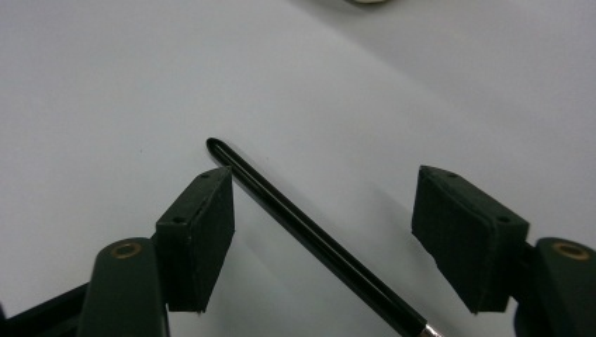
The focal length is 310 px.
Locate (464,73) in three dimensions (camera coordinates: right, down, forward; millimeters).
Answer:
(80, -45, 146)

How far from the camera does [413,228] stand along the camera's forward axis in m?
0.111

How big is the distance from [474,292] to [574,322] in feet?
0.079

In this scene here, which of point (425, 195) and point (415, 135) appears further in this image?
point (415, 135)

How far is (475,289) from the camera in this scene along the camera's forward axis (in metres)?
0.069

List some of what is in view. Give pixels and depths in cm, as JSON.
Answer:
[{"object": "black pen", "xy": [309, 232], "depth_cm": 11.0}]

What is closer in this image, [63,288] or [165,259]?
[165,259]

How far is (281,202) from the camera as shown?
0.378 feet

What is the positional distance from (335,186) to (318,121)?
31mm

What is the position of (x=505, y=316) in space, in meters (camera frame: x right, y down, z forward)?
(0.058, 0.042, 0.085)

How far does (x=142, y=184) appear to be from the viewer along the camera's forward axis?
0.393 feet

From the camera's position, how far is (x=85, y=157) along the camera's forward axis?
0.125m

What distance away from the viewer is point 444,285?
0.338ft

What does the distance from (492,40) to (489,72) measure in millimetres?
24

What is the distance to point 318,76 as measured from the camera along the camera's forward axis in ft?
0.474

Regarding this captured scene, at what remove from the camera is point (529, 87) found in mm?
142

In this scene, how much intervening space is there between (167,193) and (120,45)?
0.293 feet
